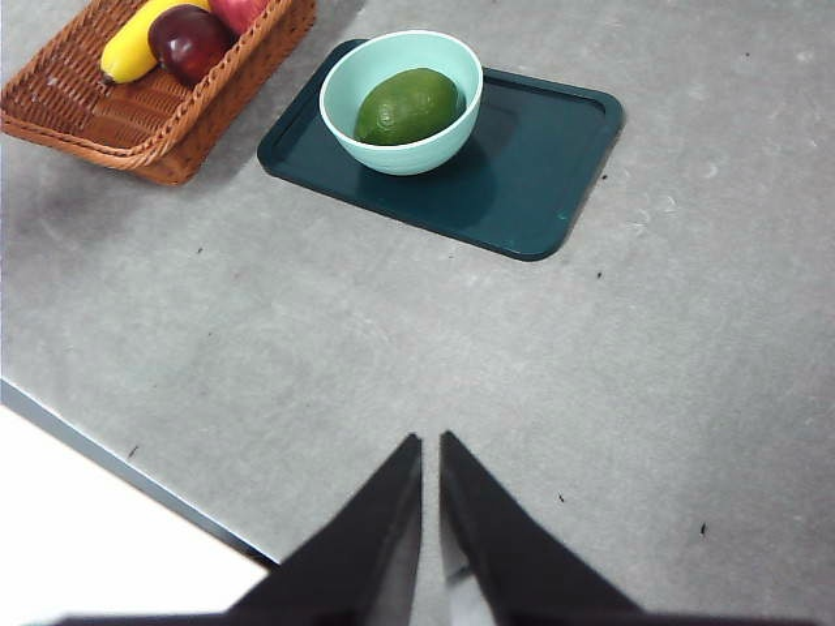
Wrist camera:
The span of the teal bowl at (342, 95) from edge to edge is 117 mm.
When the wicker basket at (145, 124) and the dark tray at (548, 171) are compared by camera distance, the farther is the wicker basket.
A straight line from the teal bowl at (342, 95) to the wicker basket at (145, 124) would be 203 mm long.
